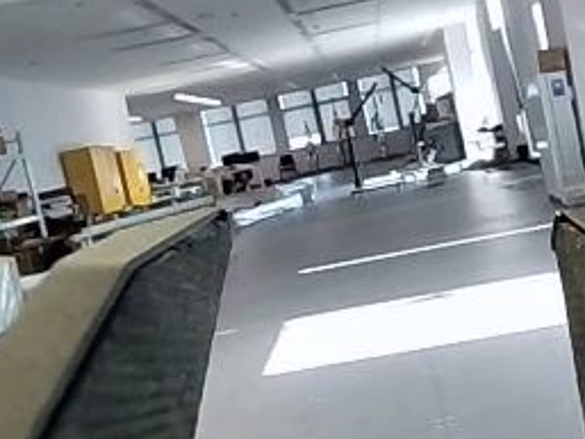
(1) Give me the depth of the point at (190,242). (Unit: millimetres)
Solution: 88 millimetres
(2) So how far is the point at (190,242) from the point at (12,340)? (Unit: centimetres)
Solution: 2.3 centimetres
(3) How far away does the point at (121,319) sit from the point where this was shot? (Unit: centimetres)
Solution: 7.3 centimetres
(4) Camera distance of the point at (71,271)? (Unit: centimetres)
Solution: 7.7 centimetres
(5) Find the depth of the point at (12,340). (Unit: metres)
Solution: 0.070 metres
